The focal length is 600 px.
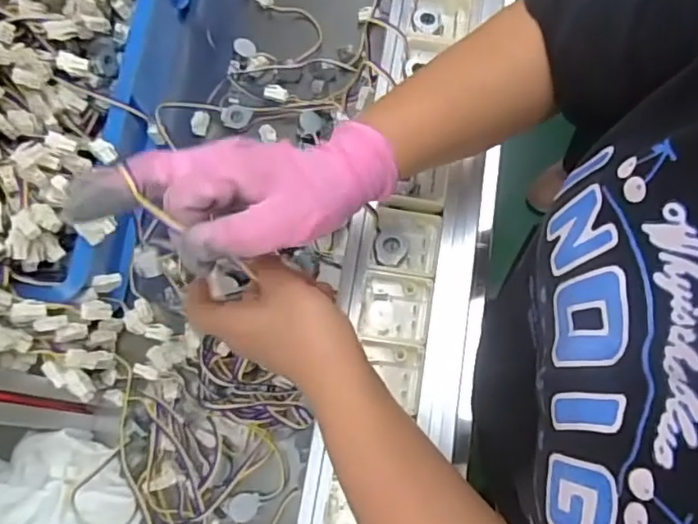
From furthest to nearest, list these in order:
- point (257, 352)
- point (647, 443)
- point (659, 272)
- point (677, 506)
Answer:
point (257, 352) > point (659, 272) > point (647, 443) > point (677, 506)

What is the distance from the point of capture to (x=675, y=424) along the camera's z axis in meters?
0.22

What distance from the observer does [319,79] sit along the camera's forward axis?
675 mm

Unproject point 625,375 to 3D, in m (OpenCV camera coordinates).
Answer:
(0.121, 0.050, 0.250)

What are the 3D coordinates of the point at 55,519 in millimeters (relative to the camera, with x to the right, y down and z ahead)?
(-247, 219, 545)

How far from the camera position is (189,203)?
32.5 centimetres

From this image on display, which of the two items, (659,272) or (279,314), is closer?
(659,272)

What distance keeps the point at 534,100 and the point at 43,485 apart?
53.3 centimetres

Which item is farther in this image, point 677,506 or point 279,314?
point 279,314

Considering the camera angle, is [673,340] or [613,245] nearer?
[673,340]

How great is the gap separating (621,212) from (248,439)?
424 mm

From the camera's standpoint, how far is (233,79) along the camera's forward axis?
679 mm

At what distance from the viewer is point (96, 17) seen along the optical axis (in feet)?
1.98

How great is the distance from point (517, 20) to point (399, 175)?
0.412 ft

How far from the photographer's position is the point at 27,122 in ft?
1.78

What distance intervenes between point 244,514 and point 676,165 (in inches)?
17.95

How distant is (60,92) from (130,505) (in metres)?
0.38

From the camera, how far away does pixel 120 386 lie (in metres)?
0.60

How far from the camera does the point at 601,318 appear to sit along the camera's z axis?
272mm

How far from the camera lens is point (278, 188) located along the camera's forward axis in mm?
330

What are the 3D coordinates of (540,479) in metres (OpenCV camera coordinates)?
(0.094, 0.107, 0.286)

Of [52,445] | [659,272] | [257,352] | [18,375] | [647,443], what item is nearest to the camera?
[647,443]

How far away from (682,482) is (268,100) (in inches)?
22.66
